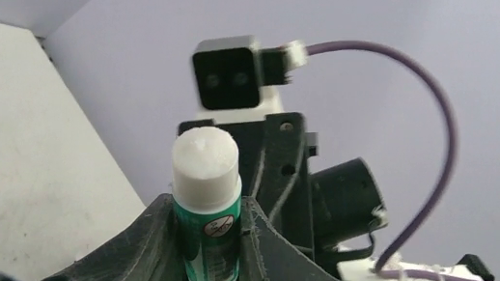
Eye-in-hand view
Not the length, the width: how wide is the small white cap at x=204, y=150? It measures about 0.016 m.
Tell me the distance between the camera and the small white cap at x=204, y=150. Roughly 0.105 m.
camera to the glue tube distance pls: 0.105 m from the camera.
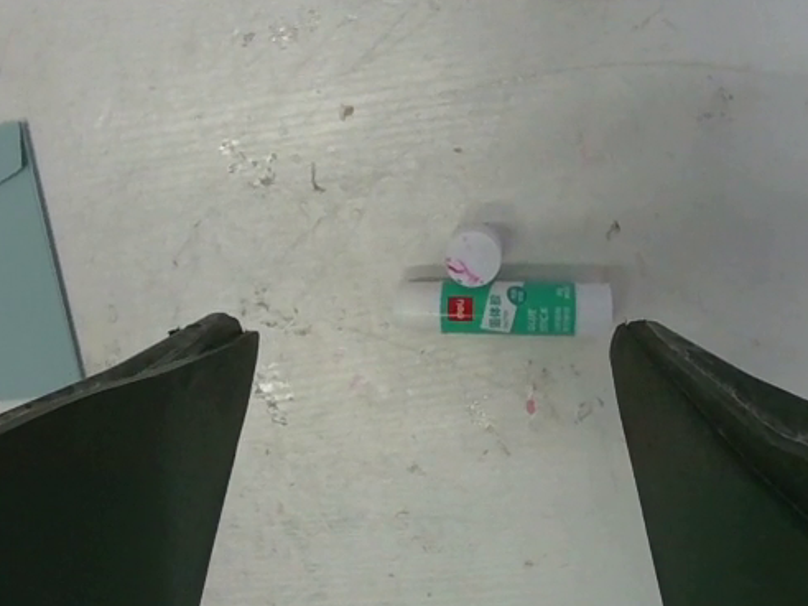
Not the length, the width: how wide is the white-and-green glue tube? It measures about 0.019 m.
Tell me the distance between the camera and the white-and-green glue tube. Roughly 0.251 m.
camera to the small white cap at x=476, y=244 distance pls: 0.247 m from the camera.
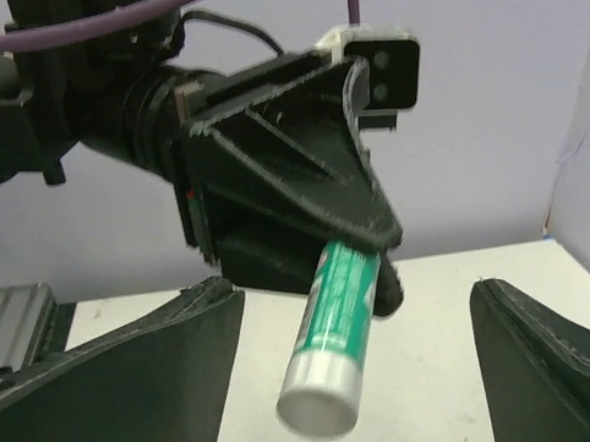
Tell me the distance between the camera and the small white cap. Roughly 0.127 m.
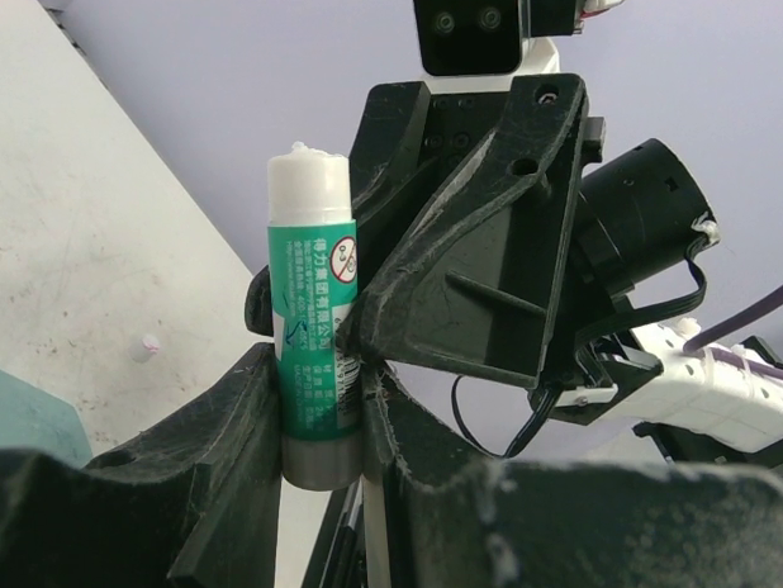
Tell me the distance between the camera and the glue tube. Roughly 0.113 m.
